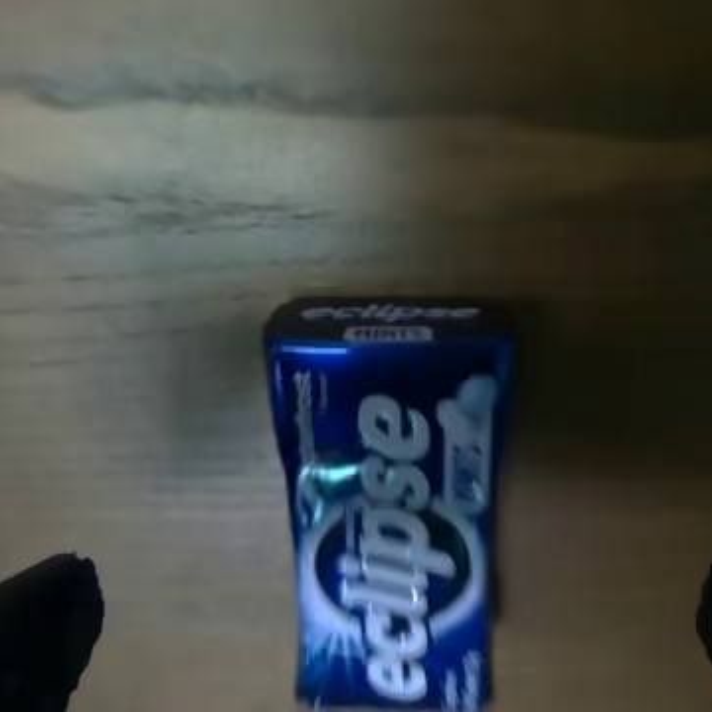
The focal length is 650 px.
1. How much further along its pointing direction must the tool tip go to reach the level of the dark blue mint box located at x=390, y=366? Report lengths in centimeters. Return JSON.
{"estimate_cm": 1.1}
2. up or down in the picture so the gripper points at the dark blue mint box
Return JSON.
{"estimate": "up"}
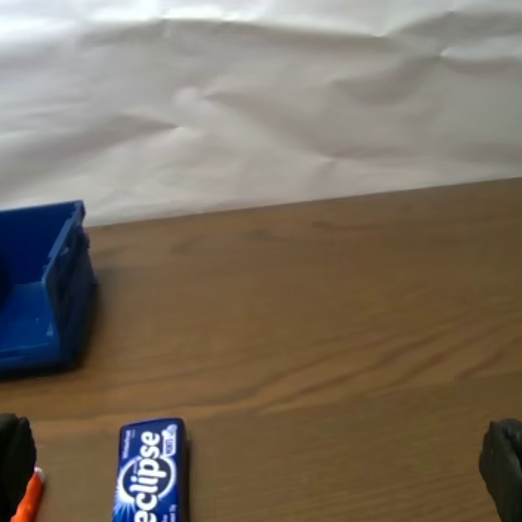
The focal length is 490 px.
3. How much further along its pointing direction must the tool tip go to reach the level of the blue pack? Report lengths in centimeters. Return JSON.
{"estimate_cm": 8.7}
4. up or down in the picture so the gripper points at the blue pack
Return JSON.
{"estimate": "down"}
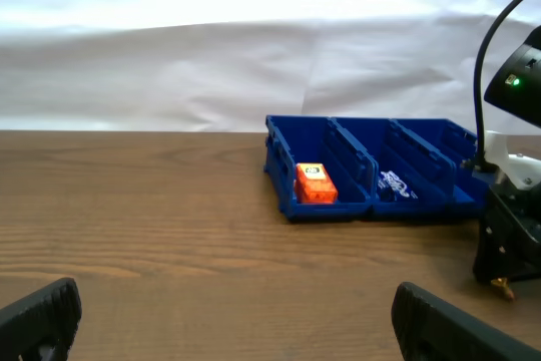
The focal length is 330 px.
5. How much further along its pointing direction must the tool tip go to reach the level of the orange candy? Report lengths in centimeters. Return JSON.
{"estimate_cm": 27.9}
